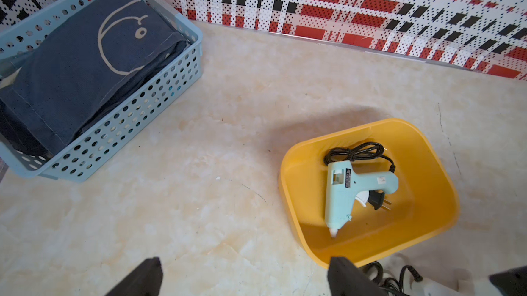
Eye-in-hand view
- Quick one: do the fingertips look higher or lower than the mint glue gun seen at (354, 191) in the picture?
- Lower
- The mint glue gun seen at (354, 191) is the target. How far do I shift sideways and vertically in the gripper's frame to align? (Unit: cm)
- 16.9 centimetres to the right; 9.8 centimetres down
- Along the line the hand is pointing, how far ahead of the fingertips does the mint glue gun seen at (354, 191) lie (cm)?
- Approximately 18.7 centimetres
